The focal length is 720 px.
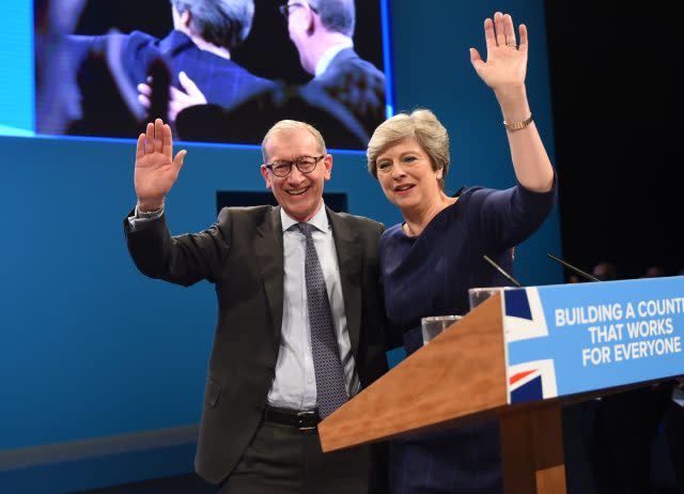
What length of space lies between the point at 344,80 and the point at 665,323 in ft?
15.5

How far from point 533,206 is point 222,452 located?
1.12m

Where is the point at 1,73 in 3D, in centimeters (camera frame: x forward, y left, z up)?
(447, 211, 108)

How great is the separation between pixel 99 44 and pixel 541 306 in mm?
4433

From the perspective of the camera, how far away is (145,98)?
4.92m

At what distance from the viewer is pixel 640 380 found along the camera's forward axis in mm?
1148

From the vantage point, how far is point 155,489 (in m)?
4.52

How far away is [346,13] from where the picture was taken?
571 centimetres

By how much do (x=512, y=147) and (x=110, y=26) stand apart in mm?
4057

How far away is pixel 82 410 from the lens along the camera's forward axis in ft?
15.1

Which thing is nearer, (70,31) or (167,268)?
(167,268)

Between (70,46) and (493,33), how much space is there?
391 centimetres

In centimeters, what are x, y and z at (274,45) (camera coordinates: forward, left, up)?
(545, 51, 152)

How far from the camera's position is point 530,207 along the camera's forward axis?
4.97 ft

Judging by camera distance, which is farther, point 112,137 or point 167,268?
point 112,137

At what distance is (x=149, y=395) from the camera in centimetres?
482

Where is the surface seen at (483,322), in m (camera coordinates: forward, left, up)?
(1.00, -0.20, -0.10)

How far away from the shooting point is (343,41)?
570 cm

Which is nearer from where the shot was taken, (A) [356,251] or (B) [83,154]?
(A) [356,251]

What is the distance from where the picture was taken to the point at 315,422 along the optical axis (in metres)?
2.04

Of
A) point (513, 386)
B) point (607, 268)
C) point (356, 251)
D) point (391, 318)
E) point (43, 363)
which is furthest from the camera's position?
point (607, 268)

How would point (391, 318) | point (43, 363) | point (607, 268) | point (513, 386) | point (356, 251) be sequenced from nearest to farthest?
point (513, 386)
point (391, 318)
point (356, 251)
point (43, 363)
point (607, 268)

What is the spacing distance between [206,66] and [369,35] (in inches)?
55.8
